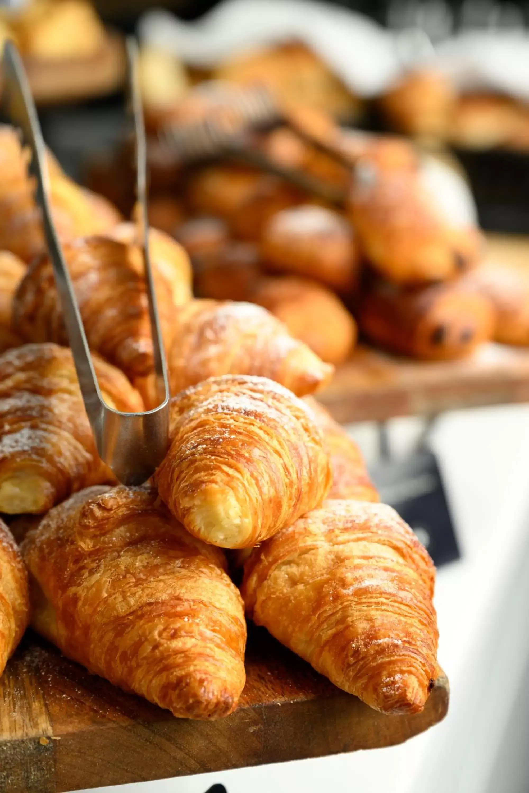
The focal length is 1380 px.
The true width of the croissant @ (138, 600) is 6.9 centimetres.
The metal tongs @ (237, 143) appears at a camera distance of 128.9 centimetres.
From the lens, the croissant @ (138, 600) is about 55.0 centimetres away.
